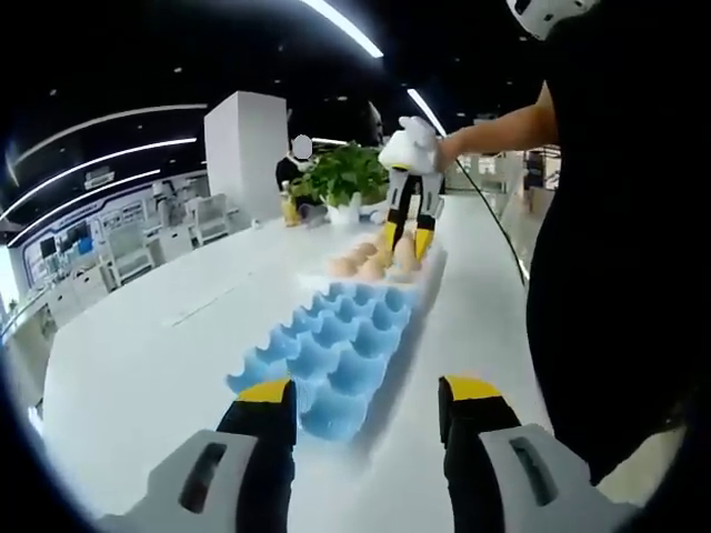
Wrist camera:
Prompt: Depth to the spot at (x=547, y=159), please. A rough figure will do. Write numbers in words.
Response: Three hundred forty-nine centimetres.

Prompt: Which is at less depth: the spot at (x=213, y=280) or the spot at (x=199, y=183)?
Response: The spot at (x=213, y=280).

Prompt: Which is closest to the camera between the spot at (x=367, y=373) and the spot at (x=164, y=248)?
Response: The spot at (x=367, y=373).

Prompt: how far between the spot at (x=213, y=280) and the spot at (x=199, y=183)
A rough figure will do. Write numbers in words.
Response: Five hundred thirty-four centimetres.

